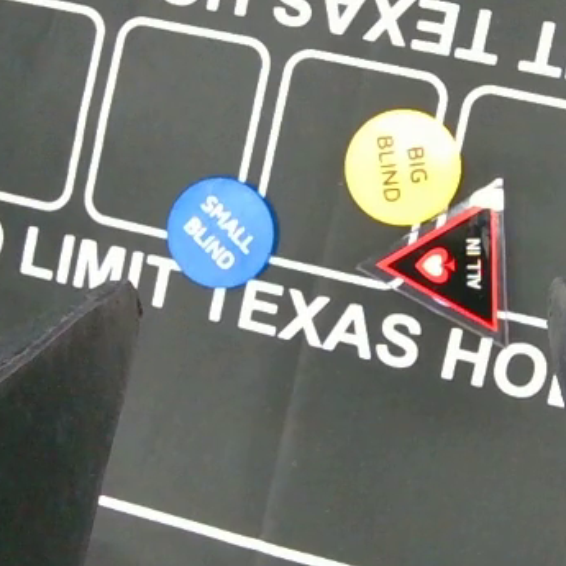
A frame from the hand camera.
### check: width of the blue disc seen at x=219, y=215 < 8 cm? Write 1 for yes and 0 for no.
1

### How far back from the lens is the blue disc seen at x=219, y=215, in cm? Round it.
31

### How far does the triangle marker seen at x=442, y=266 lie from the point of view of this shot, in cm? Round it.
30

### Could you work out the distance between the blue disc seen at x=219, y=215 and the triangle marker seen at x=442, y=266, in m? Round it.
0.10

